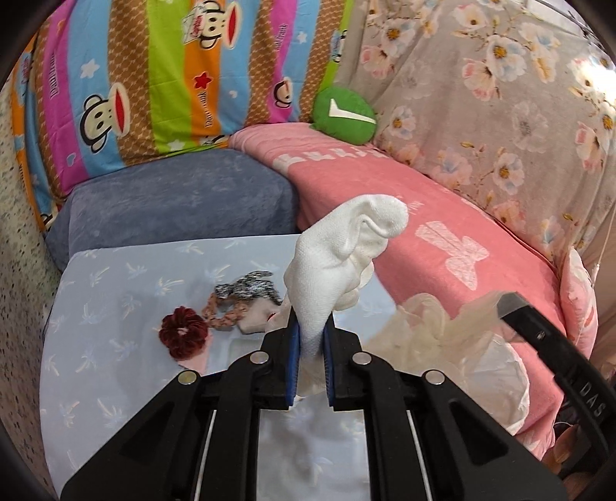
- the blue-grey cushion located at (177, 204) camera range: 54 centimeters
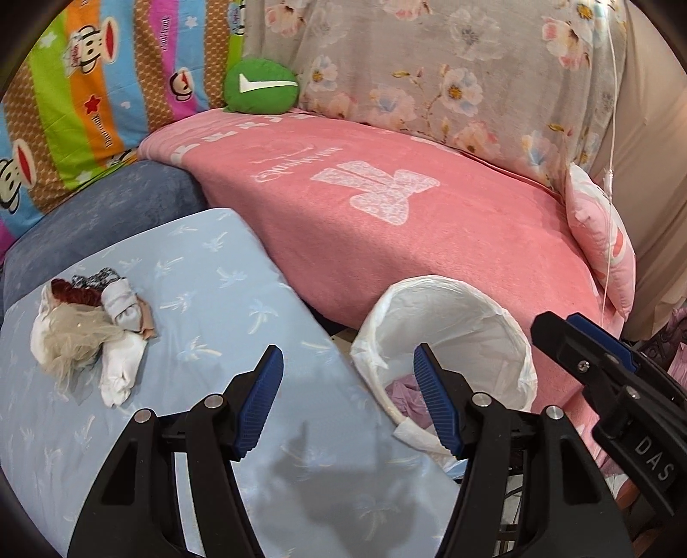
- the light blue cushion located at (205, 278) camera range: 34 centimeters
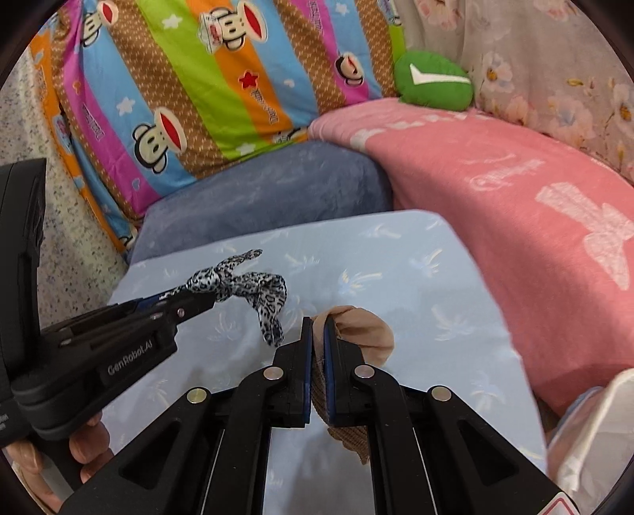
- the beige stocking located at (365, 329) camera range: 12 centimeters
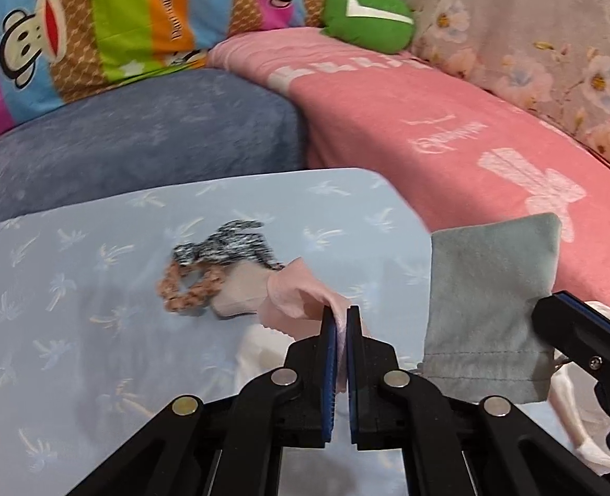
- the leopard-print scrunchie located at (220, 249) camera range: 31 centimeters
